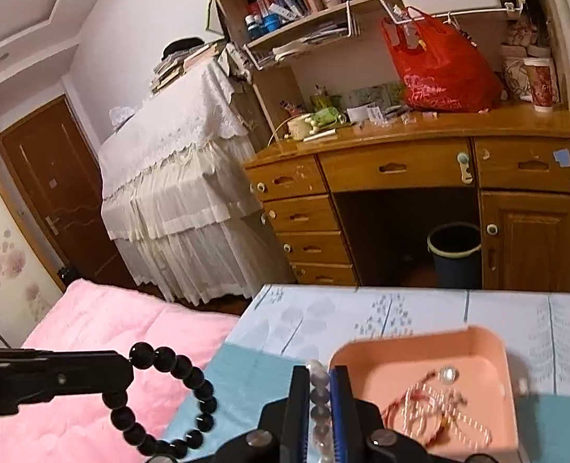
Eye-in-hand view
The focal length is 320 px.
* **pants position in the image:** Pants not visible
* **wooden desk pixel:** 422,160
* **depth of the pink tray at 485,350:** 25.9 cm
